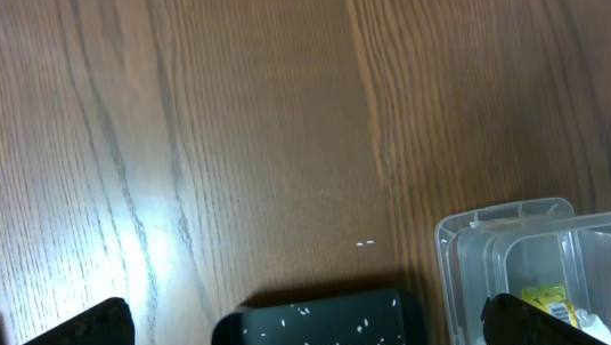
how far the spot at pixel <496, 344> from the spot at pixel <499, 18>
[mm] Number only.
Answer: 382
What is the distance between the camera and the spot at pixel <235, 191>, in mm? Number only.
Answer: 360
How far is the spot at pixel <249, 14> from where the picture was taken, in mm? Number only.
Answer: 368
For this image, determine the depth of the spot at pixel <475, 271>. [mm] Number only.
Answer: 354
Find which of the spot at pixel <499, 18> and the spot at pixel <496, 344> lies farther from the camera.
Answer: spot at pixel <499, 18>
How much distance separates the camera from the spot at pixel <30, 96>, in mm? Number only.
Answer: 356
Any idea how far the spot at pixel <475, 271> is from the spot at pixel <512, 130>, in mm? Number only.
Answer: 146
